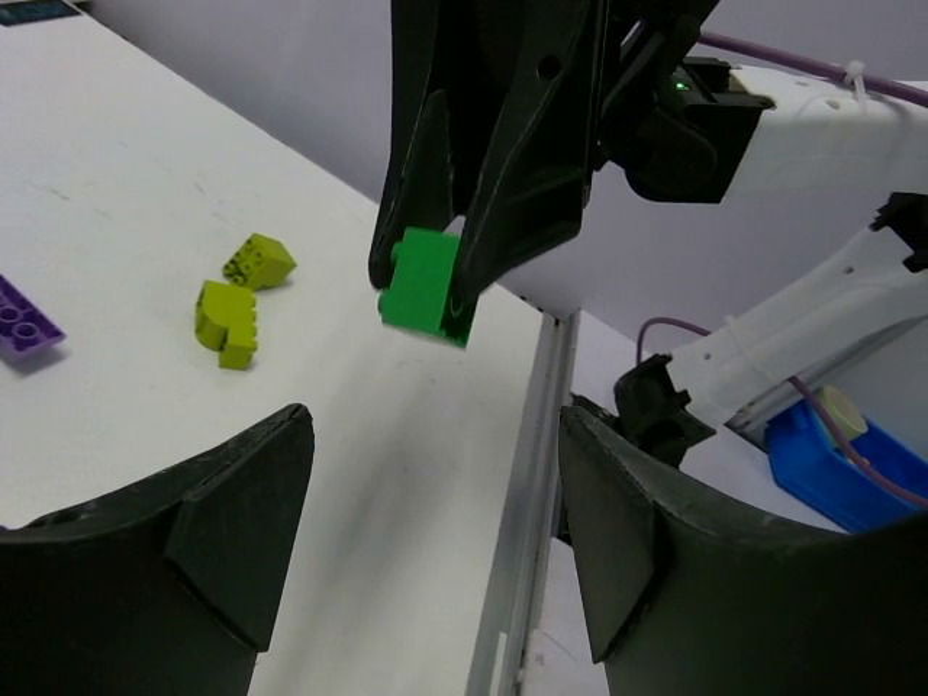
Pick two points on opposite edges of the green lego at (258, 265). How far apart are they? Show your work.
Physical span ≈ 4.7 cm
Opposite edges: (239, 248), (279, 283)
Span in pixels = √((279 - 239)² + (283 - 248)²) = 53 px
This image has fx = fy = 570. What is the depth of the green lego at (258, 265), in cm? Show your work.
Distance from the camera = focal length · physical span / span in pixels = 570 · 4.7 / 53 = 50.5 cm
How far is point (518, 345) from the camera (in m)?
0.691
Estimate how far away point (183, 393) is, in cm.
42.3
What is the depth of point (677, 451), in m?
0.507
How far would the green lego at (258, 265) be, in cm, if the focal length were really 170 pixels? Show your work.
Distance from the camera = focal length · physical span / span in pixels = 170 · 4.7 / 53 = 15.1 cm
